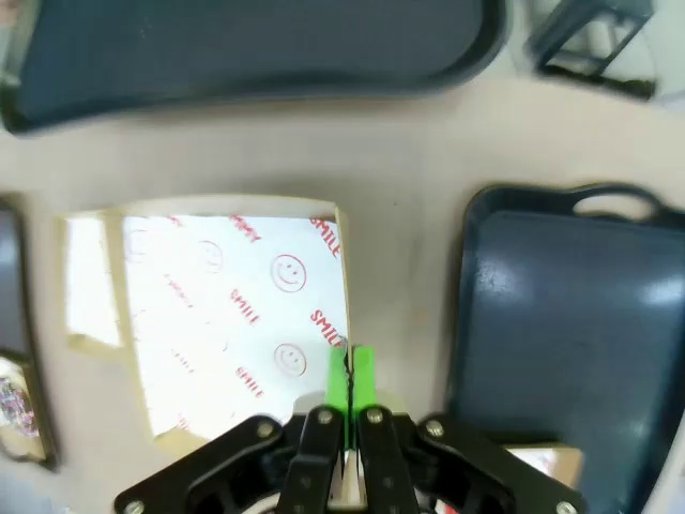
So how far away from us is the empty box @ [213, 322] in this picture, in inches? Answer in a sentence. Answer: The depth of the empty box @ [213, 322] is 12.2 inches.
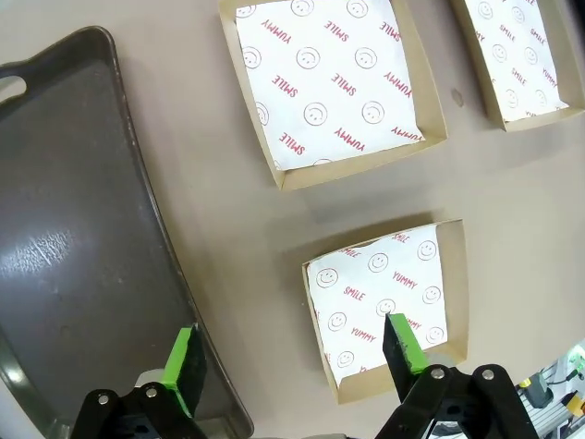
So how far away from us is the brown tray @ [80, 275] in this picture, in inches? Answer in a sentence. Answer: The depth of the brown tray @ [80, 275] is 9.9 inches.
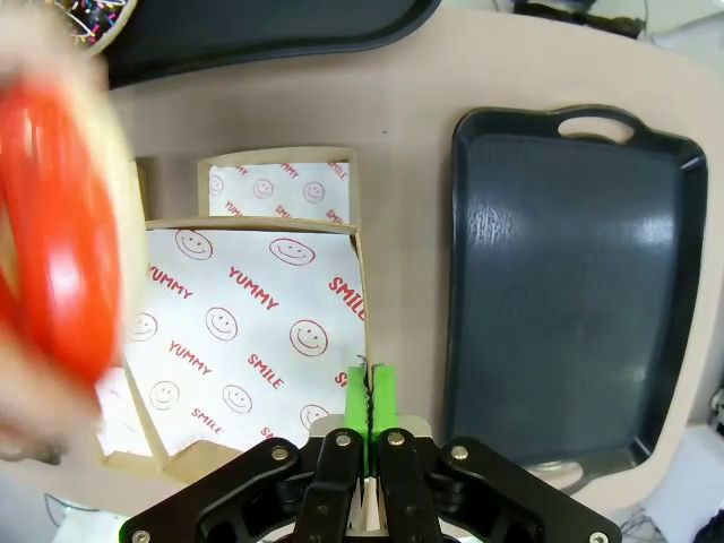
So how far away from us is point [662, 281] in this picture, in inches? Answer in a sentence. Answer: The depth of point [662, 281] is 14.2 inches.
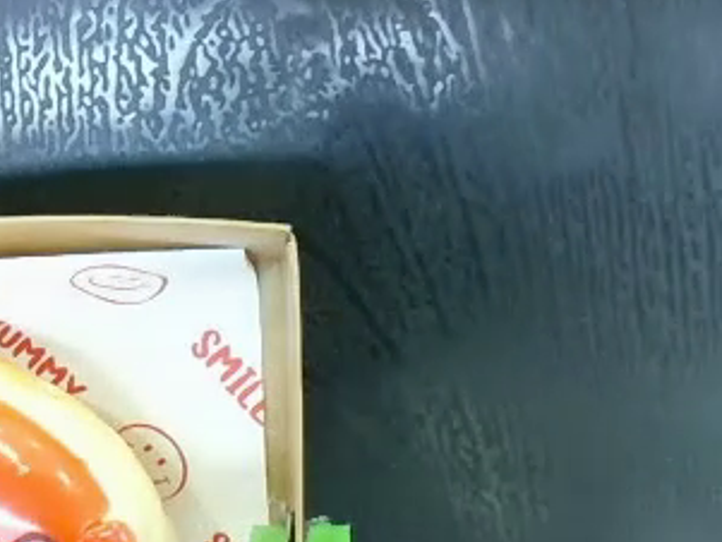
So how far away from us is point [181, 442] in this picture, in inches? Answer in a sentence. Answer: The depth of point [181, 442] is 6.3 inches.
